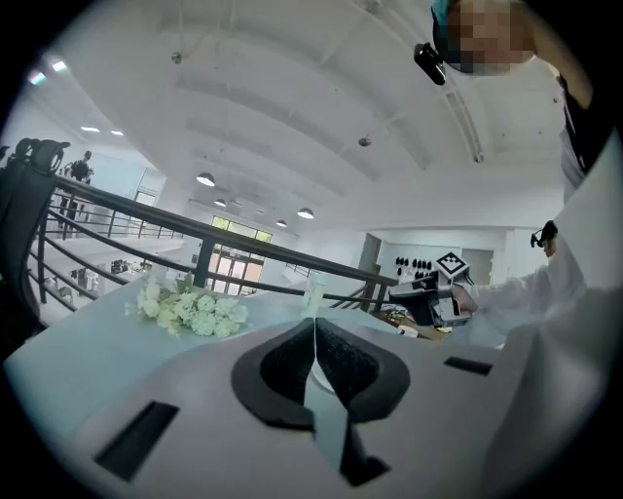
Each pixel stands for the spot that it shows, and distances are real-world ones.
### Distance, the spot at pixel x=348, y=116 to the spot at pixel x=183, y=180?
6.03 m

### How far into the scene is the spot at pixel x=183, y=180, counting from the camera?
4.29 m

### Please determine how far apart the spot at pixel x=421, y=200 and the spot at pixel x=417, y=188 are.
0.33 m

